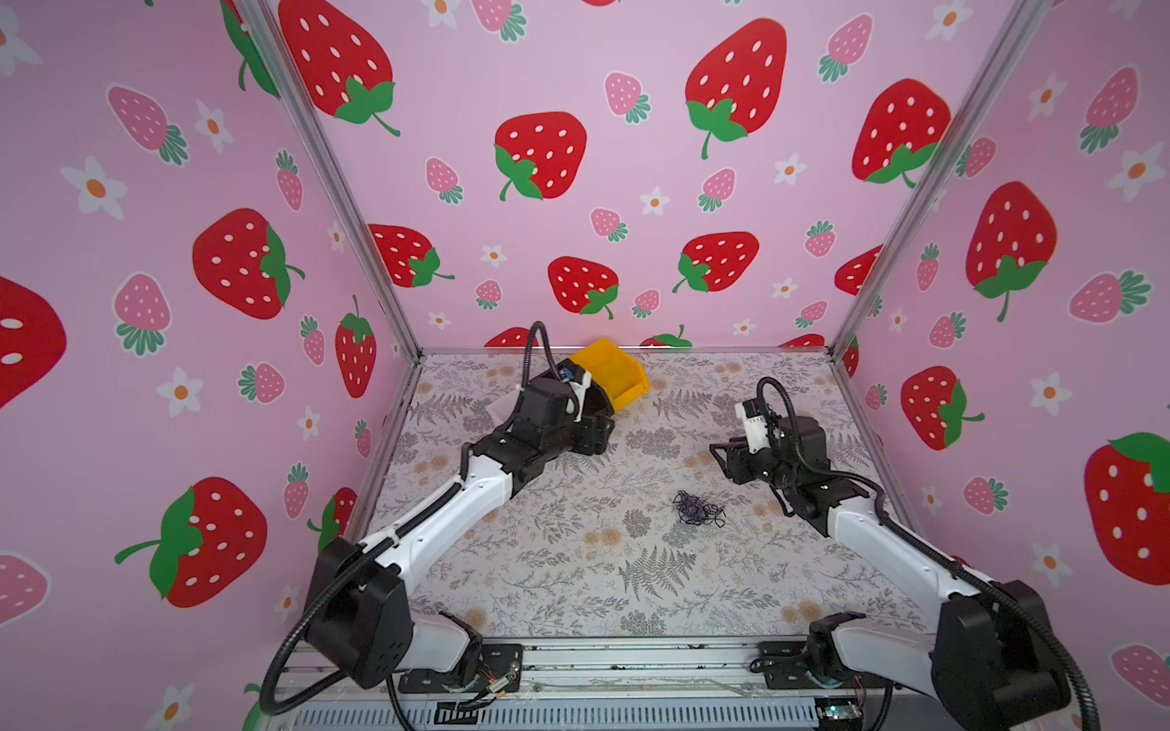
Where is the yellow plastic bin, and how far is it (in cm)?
(624, 377), 110.4 cm
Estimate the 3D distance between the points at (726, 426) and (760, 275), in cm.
38.3
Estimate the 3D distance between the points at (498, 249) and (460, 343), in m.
0.337
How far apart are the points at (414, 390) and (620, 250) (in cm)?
63.7
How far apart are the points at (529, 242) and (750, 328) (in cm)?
63.5
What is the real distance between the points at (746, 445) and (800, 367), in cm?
54.7
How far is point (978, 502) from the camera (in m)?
0.802
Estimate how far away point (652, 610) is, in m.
0.815
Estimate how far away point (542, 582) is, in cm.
84.7
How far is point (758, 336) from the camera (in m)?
1.251
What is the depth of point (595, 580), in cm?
84.9
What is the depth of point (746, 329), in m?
1.228
